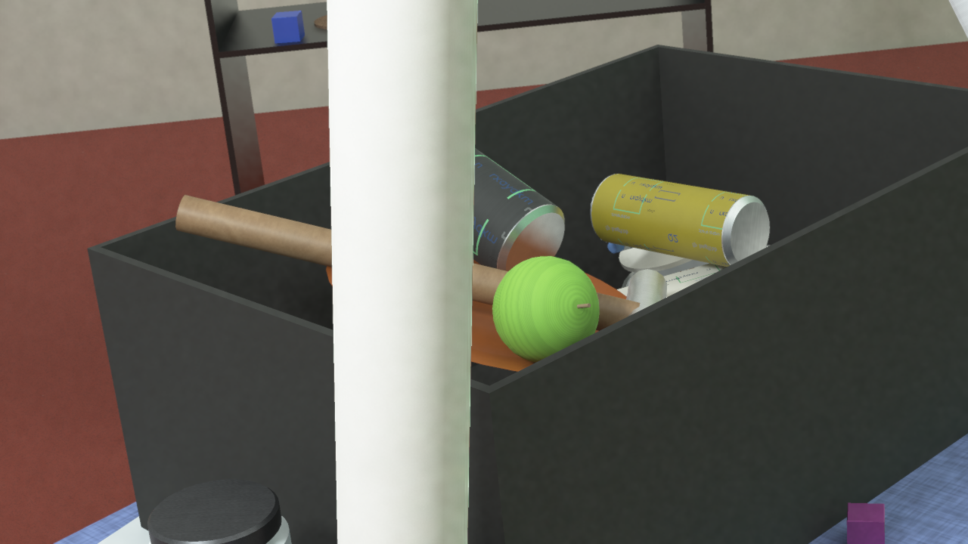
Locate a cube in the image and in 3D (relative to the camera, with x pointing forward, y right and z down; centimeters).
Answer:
(865, 523), at (112.0, 25.0, 16.5)

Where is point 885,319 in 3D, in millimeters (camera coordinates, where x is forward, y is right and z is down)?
(1156, 271, 32)

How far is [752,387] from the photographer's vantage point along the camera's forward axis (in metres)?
1.064

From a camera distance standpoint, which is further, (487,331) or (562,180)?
(562,180)

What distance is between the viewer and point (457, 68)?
731 mm

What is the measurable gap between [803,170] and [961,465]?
1.102ft

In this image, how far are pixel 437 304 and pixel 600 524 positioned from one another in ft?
0.877

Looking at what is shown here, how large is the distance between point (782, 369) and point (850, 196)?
0.394 metres

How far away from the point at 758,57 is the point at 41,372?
2.274 m

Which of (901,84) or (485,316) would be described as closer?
(485,316)

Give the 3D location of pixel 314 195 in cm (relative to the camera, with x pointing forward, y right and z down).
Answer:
(129.8, -12.9, -5.8)

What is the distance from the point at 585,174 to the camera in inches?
59.34

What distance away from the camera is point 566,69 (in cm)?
458.1

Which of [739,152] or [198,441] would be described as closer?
[198,441]

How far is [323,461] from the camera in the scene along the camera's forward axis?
1041 millimetres

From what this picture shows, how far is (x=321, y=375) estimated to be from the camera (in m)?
1.011

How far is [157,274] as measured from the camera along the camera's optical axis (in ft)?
3.663

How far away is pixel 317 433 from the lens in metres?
1.036
